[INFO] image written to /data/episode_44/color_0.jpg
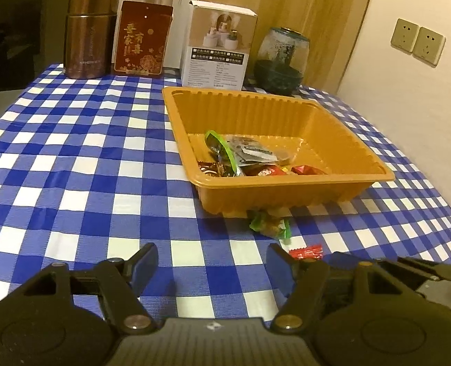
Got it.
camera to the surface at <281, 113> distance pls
In camera coordinates, the surface at <281, 113> has a depth of 41.0 centimetres.
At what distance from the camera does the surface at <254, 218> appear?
The estimated depth of the surface at <254, 218> from the camera is 25.5 centimetres.
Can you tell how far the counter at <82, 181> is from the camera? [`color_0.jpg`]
From where the picture was taken, the counter at <82, 181> is about 24.7 centimetres away.
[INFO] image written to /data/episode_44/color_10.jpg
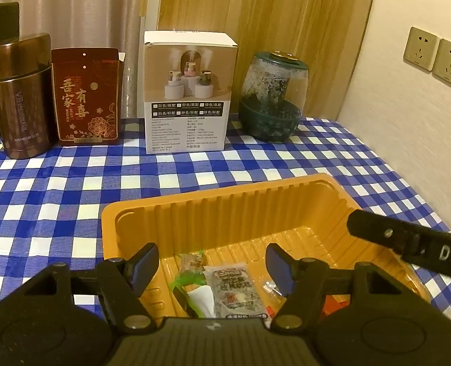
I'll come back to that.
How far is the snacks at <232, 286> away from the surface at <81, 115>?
Measured point to point, the snacks at <232, 286> and the surface at <81, 115> are 33.8 centimetres apart.
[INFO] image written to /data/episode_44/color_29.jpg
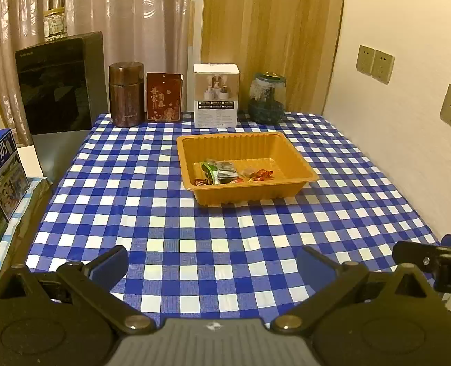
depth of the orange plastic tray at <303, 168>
The orange plastic tray at <303, 168> is at a depth of 55.1 centimetres.
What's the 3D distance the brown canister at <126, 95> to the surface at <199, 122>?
A straight line from the brown canister at <126, 95> to the surface at <199, 122> would be 24.4 centimetres long.
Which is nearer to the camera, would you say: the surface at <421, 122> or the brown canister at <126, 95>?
Of the two, the surface at <421, 122> and the brown canister at <126, 95>, the one nearest the camera is the surface at <421, 122>.
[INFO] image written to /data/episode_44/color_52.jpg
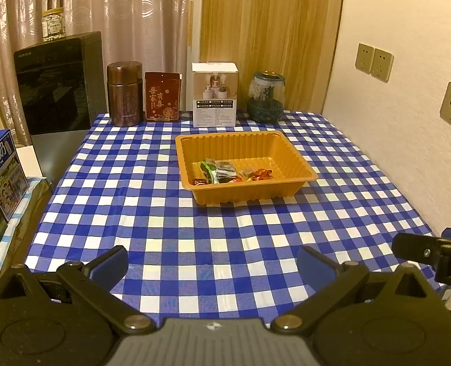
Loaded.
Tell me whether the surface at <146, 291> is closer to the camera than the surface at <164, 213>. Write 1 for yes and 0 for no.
1
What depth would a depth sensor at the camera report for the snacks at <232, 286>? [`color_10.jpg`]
In camera coordinates, the snacks at <232, 286> has a depth of 21.4 centimetres.
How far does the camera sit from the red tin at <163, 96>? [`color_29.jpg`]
The red tin at <163, 96> appears at a camera distance of 74.9 centimetres.
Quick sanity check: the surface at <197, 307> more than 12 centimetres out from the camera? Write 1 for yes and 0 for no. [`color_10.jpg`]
1
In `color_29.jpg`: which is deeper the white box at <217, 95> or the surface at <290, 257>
Of the two, the white box at <217, 95> and the surface at <290, 257>, the farther is the white box at <217, 95>.
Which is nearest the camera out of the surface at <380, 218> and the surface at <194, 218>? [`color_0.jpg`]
When the surface at <380, 218> and the surface at <194, 218> are compared by distance to the camera, the closer is the surface at <194, 218>.
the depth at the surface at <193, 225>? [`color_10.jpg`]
The surface at <193, 225> has a depth from the camera of 26.1 centimetres.
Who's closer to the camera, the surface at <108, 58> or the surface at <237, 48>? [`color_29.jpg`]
Of the surface at <108, 58> and the surface at <237, 48>, the lower depth value goes to the surface at <237, 48>.
